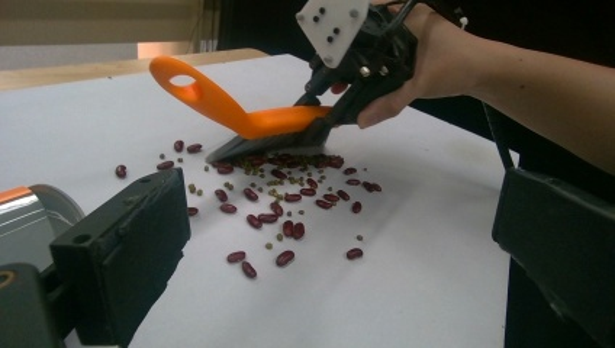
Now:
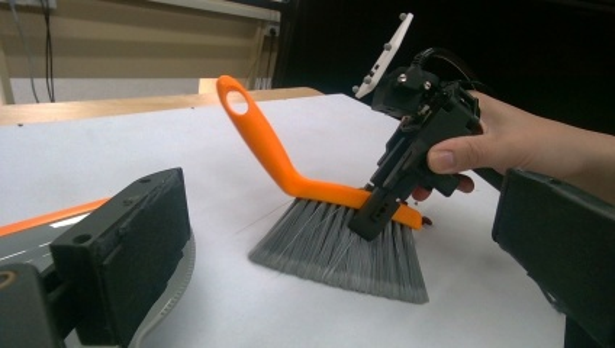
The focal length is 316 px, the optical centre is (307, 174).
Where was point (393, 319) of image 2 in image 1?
[342, 302]
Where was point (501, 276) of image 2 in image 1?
[451, 239]
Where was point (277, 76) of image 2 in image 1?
[222, 37]
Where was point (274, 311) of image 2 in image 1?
[208, 312]
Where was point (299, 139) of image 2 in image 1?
hidden
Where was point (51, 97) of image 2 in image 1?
out of view
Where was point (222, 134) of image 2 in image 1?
[149, 107]
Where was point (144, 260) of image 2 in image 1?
on the gripper
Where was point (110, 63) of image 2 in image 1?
[19, 26]
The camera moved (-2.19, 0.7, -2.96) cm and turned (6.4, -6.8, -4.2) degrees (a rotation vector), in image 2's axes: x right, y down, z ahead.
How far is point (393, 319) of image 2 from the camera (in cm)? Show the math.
Same point in image 1: (342, 302)
Lens distortion: small
Corrected for the turn = (342, 302) rotated by (-6.4, 6.8, 4.2) degrees = (372, 352)
Disparity in y = 352 − 319 = 33 px
Pixels from centre = 352 − 174 = 178 px
Depth = (focal length × move down − pixels from centre × move ahead) ÷ disparity = (316 × 0.7 − 178 × (-2.96)) ÷ 33 = (221.2 − (-526.88)) ÷ 33 = 748.08 ÷ 33 = 22.7 cm
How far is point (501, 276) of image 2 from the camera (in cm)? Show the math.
Same point in image 1: (451, 239)
Lens distortion: small
Corrected for the turn = (451, 239) rotated by (-6.4, 6.8, 4.2) degrees = (498, 295)
Disparity in y = 295 − 276 = 19 px
Pixels from centre = 295 − 174 = 121 px
Depth = (focal length × move down − pixels from centre × move ahead) ÷ disparity = (316 × 0.7 − 121 × (-2.96)) ÷ 19 = (221.2 − (-358.16)) ÷ 19 = 579.36 ÷ 19 = 30.5 cm
